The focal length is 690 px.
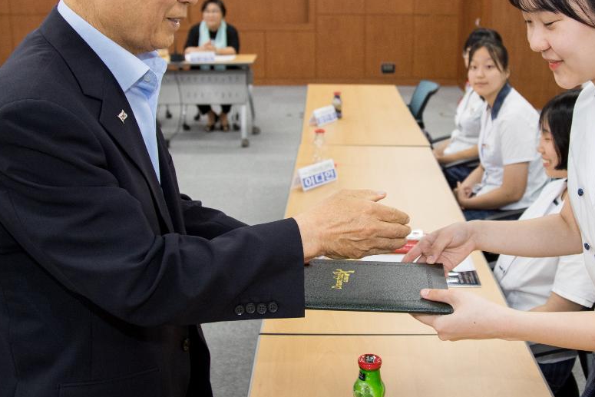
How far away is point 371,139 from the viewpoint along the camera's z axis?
13.2 ft

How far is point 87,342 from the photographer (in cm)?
116

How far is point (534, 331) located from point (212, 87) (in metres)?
5.80

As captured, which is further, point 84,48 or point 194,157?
point 194,157

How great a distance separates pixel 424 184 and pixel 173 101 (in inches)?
162

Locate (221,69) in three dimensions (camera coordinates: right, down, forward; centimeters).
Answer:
(-72, -125, 670)

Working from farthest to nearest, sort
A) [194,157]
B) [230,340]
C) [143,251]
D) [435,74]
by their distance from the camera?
[435,74]
[194,157]
[230,340]
[143,251]

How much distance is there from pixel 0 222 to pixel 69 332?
0.20 metres

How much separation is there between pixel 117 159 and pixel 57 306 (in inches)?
10.0

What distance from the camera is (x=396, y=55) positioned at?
9627mm

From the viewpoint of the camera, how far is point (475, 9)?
8614mm

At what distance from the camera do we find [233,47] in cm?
728

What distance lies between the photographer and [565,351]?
1.86m

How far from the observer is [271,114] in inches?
316

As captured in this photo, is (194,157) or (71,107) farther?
(194,157)

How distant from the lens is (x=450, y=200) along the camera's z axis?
113 inches

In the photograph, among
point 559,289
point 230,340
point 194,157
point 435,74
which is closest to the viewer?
point 559,289

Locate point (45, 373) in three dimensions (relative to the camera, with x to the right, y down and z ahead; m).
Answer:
(-0.40, 0.28, 1.17)

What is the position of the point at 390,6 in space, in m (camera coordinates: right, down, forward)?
(1.29, -2.68, 9.43)

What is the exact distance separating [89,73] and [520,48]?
24.8 ft

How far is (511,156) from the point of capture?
3111 mm

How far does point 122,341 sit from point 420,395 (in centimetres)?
69

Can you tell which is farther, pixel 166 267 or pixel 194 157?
pixel 194 157
